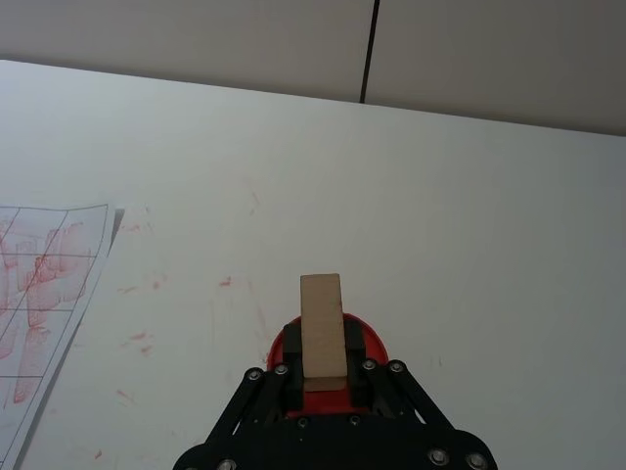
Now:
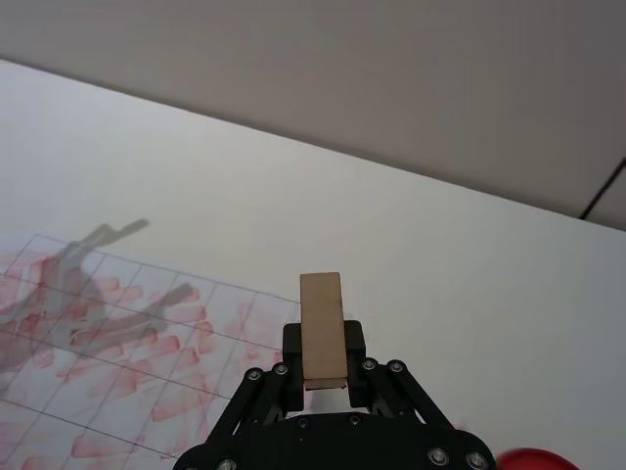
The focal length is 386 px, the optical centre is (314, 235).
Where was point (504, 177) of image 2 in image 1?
[290, 74]
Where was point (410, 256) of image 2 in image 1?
[195, 152]
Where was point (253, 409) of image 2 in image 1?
on the gripper
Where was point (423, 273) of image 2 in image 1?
[207, 165]
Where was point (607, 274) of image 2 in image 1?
[380, 139]
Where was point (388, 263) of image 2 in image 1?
[173, 162]
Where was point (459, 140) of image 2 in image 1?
[238, 42]
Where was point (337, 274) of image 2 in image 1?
moved
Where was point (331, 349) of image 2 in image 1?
moved
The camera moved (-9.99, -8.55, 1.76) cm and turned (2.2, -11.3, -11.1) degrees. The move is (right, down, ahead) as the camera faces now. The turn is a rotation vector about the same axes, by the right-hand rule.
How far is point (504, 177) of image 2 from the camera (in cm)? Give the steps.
Same point in image 1: (290, 74)
Lens distortion: small
Without the rotation = (290, 74) rotated by (-2.2, 11.3, 11.1) degrees = (396, 95)
Shift in x = 396 − 504 = -108 px
Pixels from centre = 396 − 314 = 82 px
Depth = (focal length × move right − pixels from centre × move ahead) ÷ shift = (386 × (-9.99) − 82 × 1.76) ÷ (-108) = (-3856.14 − 144.32) ÷ (-108) = -4000.46 ÷ (-108) = 37.0 cm
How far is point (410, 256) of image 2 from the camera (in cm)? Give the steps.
Same point in image 1: (195, 152)
Lens distortion: small
Without the rotation = (195, 152) rotated by (-2.2, 11.3, 11.1) degrees = (290, 157)
Shift in x = 290 − 410 = -120 px
Pixels from centre = 290 − 314 = -24 px
Depth = (focal length × move right − pixels from centre × move ahead) ÷ shift = (386 × (-9.99) − (-24) × 1.76) ÷ (-120) = (-3856.14 − (-42.24)) ÷ (-120) = -3813.9 ÷ (-120) = 31.8 cm
